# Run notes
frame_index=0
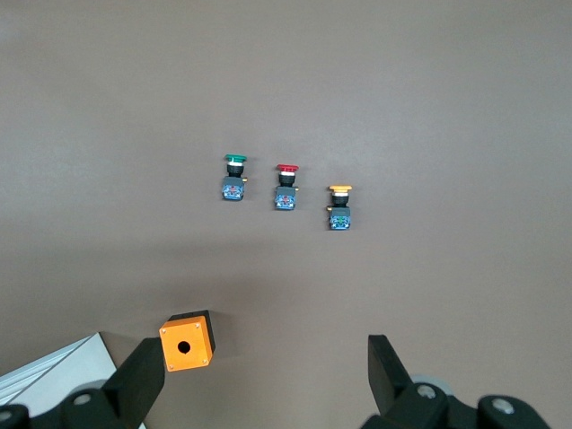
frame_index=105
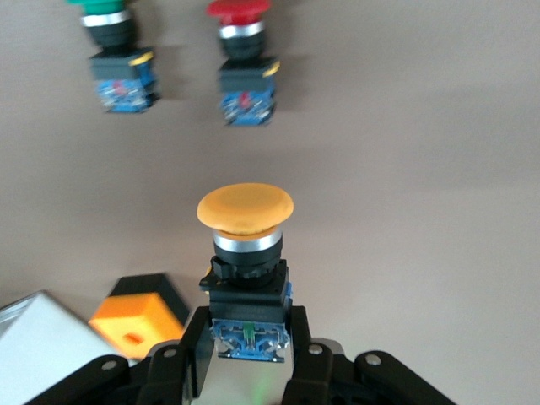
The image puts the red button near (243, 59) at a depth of 22 centimeters.
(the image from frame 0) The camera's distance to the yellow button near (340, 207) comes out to 61 centimeters.
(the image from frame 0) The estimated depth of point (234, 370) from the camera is 66 centimeters.
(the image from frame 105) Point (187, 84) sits 26 centimeters from the camera.
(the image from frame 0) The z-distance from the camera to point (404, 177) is 63 centimeters.
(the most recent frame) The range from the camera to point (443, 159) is 26 centimeters.
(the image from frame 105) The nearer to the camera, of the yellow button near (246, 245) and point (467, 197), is the yellow button near (246, 245).
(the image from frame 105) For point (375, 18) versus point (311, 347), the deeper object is point (375, 18).
